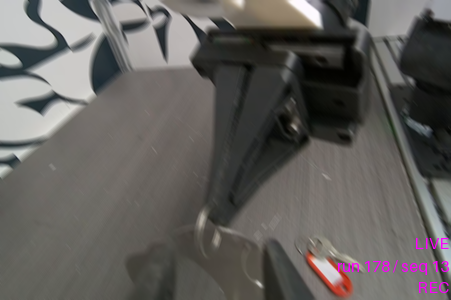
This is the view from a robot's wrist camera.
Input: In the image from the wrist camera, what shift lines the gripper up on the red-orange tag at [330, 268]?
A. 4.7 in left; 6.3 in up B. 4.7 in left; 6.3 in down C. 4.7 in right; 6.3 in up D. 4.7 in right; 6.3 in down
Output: D
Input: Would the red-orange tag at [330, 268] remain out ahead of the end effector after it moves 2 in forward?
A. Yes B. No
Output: A
